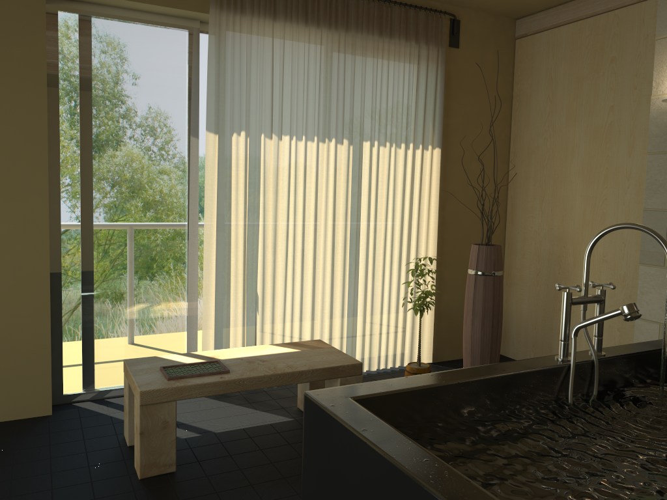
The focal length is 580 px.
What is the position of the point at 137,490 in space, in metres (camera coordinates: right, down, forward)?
(-0.83, 1.06, 2.45)

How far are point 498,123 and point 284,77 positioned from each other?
1.82 metres

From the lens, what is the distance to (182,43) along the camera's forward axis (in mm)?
3535

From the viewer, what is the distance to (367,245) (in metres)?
4.02

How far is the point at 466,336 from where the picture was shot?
367 centimetres

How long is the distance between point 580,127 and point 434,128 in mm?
996

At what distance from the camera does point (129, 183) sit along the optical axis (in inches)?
136

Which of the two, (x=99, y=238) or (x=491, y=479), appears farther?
(x=99, y=238)

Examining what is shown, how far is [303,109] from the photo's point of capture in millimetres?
3722

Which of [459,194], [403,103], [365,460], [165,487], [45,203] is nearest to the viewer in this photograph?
[365,460]

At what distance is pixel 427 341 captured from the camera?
14.2ft

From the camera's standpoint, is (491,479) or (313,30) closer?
(491,479)

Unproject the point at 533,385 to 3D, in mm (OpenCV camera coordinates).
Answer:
(621, 448, 1797)

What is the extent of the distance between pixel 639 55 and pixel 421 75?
1374 mm

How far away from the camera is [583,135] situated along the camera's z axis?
156 inches

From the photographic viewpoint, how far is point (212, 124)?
11.3 feet

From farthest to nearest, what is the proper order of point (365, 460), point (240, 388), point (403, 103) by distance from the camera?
point (403, 103) → point (240, 388) → point (365, 460)

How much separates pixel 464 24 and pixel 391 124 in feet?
3.28

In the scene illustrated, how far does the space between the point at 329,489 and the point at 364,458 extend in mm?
216

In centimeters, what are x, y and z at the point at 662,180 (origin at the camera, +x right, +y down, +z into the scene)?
(178, -33, 313)

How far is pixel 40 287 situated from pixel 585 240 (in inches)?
135

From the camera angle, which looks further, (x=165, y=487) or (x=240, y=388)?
(x=240, y=388)

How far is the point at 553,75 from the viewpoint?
4176mm
